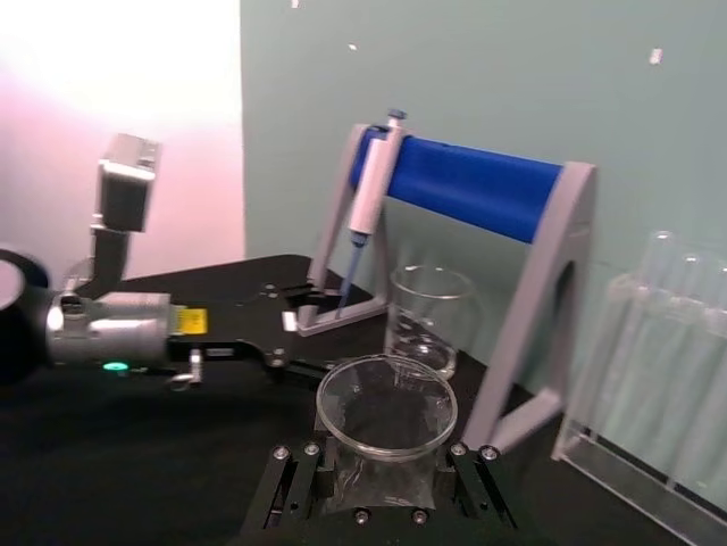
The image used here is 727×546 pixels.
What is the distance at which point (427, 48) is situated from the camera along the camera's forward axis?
0.56 meters

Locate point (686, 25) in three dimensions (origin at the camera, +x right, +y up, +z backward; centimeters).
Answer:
(25.7, 19.5, -34.9)

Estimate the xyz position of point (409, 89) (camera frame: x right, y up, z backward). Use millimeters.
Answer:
(65, 244, -591)

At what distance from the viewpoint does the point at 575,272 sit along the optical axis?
1.285 feet

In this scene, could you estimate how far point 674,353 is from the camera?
396 millimetres

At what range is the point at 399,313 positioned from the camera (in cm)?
49.7

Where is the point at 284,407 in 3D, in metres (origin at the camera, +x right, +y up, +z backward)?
(-0.078, -0.138, -0.459)

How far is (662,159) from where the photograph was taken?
0.38 m

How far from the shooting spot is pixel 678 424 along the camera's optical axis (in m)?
0.40

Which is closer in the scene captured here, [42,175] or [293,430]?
[293,430]

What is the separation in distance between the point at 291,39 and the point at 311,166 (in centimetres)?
22.5

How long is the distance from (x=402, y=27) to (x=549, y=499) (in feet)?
1.85

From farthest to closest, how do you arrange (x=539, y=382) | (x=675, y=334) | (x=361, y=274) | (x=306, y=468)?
1. (x=361, y=274)
2. (x=539, y=382)
3. (x=675, y=334)
4. (x=306, y=468)

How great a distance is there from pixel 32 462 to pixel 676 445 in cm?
56.6

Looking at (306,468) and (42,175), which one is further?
(42,175)

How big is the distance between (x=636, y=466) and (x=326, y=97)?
0.65 metres

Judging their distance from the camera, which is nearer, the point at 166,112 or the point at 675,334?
the point at 675,334

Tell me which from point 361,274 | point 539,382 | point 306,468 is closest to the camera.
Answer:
point 306,468

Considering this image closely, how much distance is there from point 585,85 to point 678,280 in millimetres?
200

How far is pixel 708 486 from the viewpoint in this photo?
15.57 inches

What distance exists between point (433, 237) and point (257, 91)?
54.7cm

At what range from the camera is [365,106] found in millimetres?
668

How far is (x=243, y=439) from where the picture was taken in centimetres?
41.4
